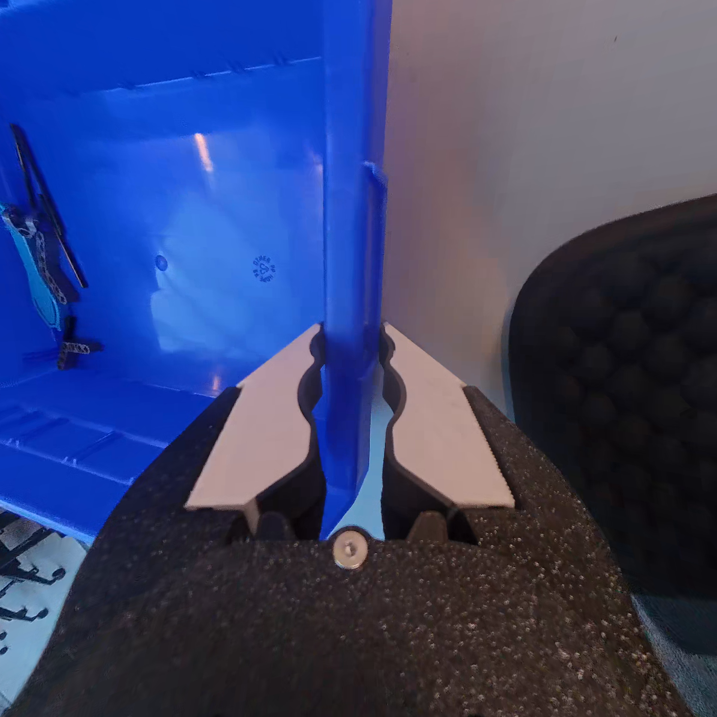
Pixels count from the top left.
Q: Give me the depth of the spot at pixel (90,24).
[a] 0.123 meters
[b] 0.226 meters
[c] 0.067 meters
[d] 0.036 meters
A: [a]
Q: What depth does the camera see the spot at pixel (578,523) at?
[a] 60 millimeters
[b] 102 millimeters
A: [a]
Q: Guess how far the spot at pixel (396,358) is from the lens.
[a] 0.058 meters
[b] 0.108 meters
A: [b]
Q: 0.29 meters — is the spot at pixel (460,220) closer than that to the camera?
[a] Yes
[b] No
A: [a]
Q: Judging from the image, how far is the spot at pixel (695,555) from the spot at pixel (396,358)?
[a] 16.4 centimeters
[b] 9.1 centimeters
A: [a]
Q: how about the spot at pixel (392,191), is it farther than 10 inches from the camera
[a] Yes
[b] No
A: [b]
